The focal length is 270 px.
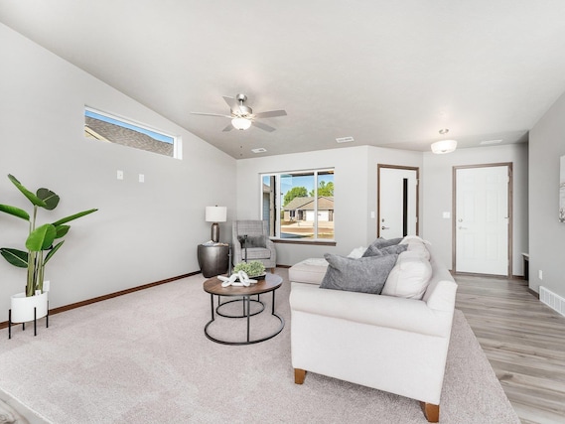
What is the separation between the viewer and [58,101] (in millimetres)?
3437

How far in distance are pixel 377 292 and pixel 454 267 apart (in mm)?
4363

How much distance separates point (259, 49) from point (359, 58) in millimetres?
1098

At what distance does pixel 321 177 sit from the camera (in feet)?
18.5

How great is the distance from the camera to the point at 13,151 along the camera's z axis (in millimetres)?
3081

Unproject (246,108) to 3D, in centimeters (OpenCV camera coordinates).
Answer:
(-42, -124, 323)

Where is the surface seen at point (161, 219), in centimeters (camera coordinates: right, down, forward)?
(-206, 14, 468)

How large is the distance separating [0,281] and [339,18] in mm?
4368

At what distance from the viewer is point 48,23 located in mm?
2942

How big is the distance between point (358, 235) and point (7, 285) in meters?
4.93

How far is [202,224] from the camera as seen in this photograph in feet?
17.9

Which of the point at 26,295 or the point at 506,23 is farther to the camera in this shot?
the point at 26,295

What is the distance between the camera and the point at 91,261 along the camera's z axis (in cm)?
373

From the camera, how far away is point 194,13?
2599mm

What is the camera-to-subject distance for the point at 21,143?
3136 millimetres

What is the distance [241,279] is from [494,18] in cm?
331

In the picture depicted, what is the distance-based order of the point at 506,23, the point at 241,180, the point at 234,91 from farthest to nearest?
the point at 241,180 > the point at 234,91 > the point at 506,23

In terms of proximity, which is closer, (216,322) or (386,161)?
(216,322)

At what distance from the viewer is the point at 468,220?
4973 millimetres

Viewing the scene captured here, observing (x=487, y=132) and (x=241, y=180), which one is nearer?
(x=487, y=132)

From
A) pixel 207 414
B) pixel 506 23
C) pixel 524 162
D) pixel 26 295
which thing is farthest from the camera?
pixel 524 162

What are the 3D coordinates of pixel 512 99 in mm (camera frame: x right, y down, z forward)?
(2946, -1432, 3262)

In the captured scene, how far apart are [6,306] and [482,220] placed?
7034 millimetres
